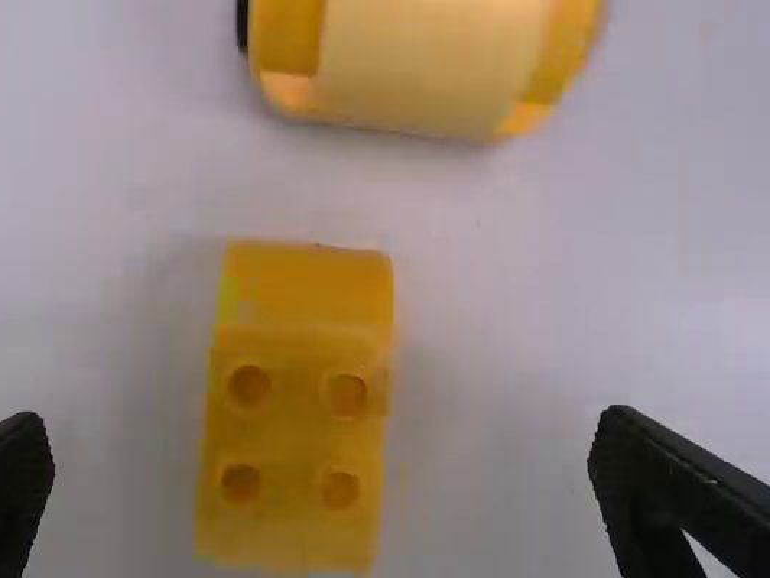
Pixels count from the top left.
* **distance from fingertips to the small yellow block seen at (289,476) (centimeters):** 0.9
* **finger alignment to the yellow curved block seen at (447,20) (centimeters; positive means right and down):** (1.8, -6.5)
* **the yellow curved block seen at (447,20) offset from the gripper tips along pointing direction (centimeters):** 1.6
